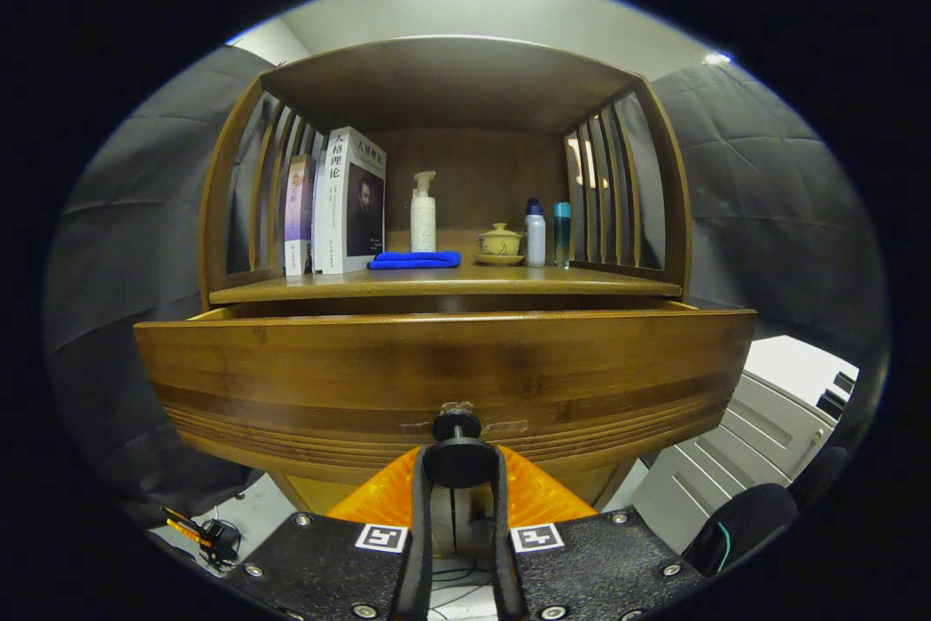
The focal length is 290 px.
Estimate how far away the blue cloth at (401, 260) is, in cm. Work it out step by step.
True size ≈ 14.0 cm
Opposite edges: (370, 261), (460, 259)
Apparent size = √((460 - 370)² + (261 - 259)²) = 90 px
Depth = focal length · true size / apparent size = 290 · 14.0 / 90 = 45.1 cm
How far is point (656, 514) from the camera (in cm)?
55.0
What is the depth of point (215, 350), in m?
0.131
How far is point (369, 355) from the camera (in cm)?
13.7
